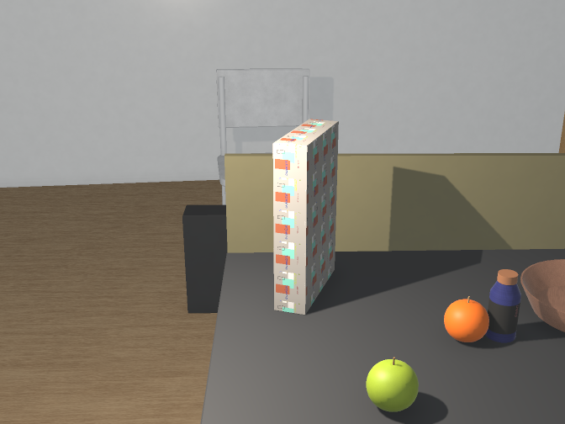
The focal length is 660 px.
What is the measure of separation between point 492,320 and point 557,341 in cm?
11.0

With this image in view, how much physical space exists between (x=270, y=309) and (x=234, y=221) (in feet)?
1.340

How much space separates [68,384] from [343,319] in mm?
1396

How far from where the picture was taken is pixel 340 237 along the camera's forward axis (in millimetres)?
1506

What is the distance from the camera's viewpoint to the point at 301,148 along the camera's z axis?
0.999 m

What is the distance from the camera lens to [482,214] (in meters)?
1.493

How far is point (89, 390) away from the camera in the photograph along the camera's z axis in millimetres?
2136

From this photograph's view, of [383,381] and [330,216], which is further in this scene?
[330,216]

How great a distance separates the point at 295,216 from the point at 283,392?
27.9cm

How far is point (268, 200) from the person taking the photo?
4.831 feet

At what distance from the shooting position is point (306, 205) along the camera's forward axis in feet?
3.373

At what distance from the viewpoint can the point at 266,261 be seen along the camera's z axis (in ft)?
4.263

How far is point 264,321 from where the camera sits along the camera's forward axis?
1.076 m

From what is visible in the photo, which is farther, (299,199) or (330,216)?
(330,216)

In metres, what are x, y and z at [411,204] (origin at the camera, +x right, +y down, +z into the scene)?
(0.293, -0.018, 1.481)

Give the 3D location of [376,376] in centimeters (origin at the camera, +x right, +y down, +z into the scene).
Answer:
(12.0, 21.0, 83.6)

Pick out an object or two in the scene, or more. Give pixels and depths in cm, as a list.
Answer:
- bottle (504, 307): 98.7 cm
- box (304, 213): 103.3 cm
